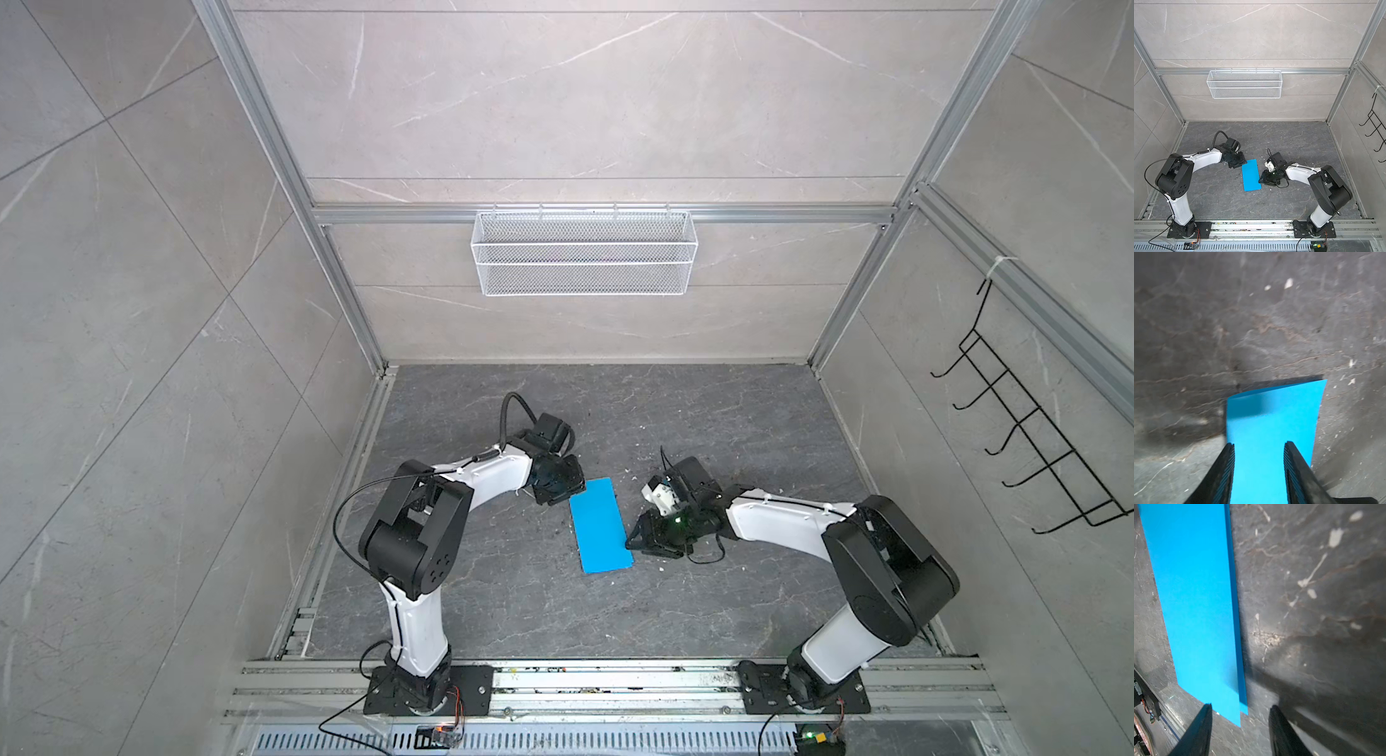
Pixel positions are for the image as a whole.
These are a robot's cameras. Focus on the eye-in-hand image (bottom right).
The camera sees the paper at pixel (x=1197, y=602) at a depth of 10.6cm.
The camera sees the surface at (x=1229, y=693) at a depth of 11.8cm.
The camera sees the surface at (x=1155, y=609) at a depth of 16.3cm.
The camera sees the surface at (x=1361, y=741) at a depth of 7.7cm.
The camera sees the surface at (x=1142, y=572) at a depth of 15.2cm.
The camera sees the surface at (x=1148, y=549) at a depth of 12.3cm.
